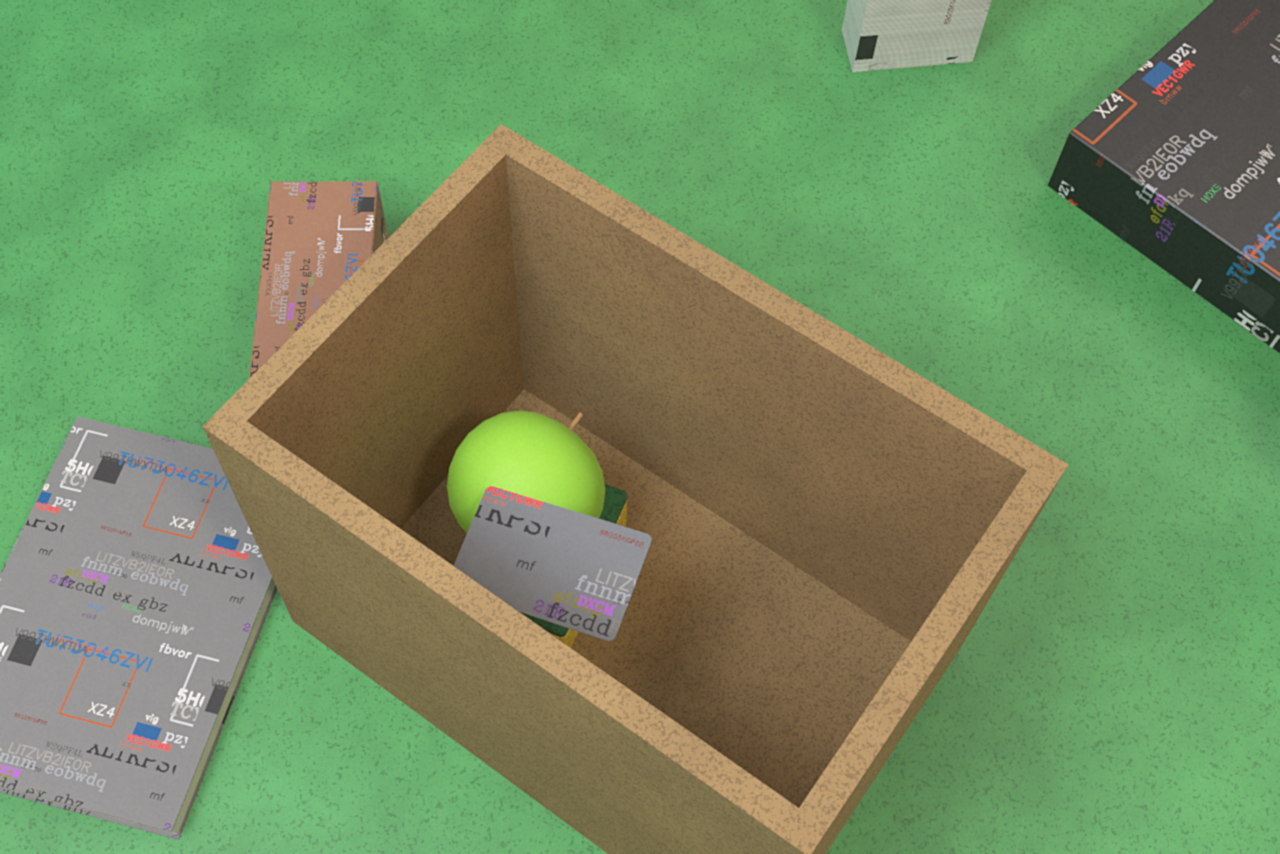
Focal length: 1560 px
camera depth of point (1211, 29) (inches): 39
camera-to-point (1158, 540) distance (inches): 34
lens-to-point (1203, 247) distance (inches): 36
the book @ (125, 628) distance from viewpoint (inches): 32
depth reading for the card @ (553, 561) (inches): 29
camera range to point (491, 703) (inches): 27
point (1109, 216) z distance from camera (inches): 38
